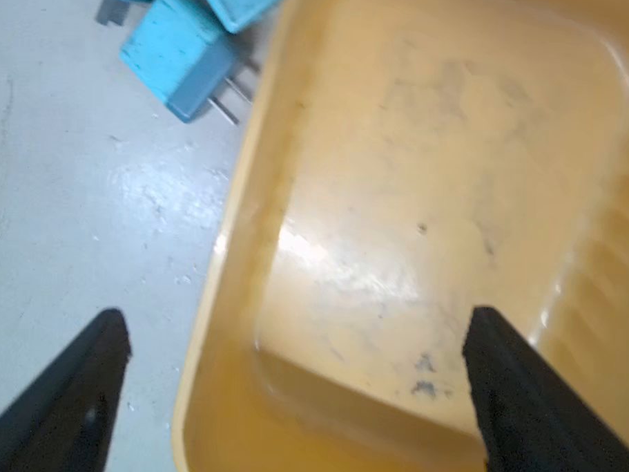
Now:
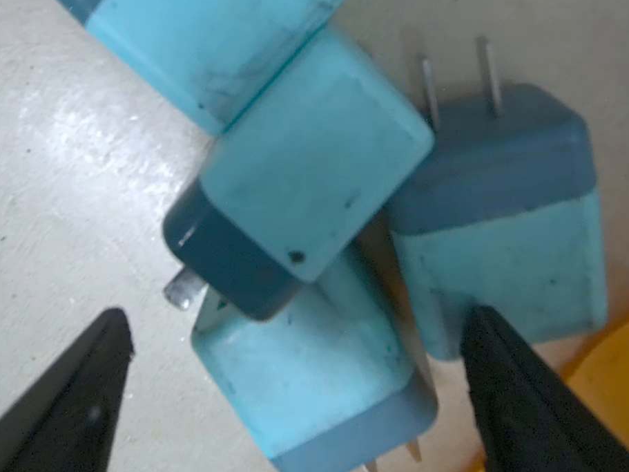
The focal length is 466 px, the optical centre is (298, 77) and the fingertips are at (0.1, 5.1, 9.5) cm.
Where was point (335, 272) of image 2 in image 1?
out of view
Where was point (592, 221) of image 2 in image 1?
out of view
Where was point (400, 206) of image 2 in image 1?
out of view
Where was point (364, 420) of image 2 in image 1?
[202, 64]
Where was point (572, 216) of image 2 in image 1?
out of view
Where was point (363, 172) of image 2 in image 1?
out of view
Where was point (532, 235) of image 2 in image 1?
out of view
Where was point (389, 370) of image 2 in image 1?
[206, 34]
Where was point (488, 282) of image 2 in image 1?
out of view
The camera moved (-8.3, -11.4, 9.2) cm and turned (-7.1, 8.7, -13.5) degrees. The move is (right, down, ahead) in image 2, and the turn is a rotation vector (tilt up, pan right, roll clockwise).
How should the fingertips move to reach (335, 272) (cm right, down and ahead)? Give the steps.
In image 1: out of view, so can't triangulate
Depth by eye ≈ 9.7 cm
Right of the camera ≈ 0.8 cm
Down from the camera ≈ 3.8 cm
Offset = (right, down, depth) − fingertips = (0.8, 3.8, 9.7) − (0.1, 5.1, 9.5) = (0.7, -1.3, 0.2) cm
Between the fingers? maybe
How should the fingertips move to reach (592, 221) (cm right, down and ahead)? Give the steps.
In image 1: out of view, so can't triangulate
Depth by eye ≈ 9.1 cm
Right of the camera ≈ 5.8 cm
Down from the camera ≈ 2.6 cm
Offset = (right, down, depth) − fingertips = (5.8, 2.6, 9.1) − (0.1, 5.1, 9.5) = (5.7, -2.5, -0.4) cm
Between the fingers? no
